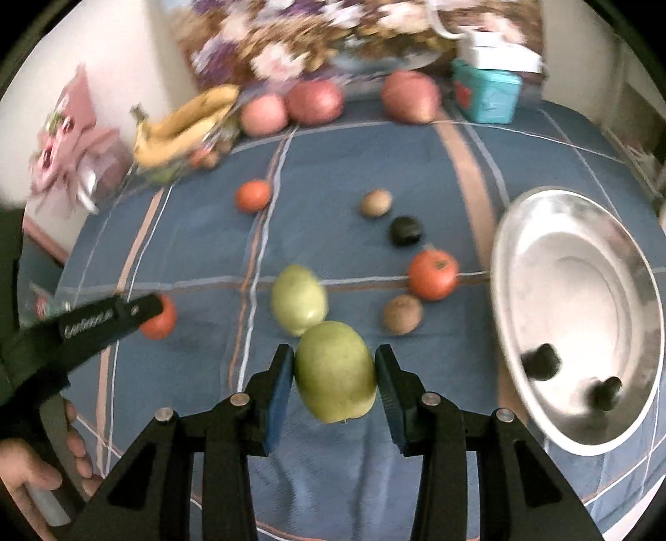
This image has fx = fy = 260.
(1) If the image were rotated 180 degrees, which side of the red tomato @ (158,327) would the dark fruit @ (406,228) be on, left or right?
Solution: left
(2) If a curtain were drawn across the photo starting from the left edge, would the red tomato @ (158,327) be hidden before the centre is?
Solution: yes
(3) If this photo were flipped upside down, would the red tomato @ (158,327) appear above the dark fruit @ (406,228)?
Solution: yes
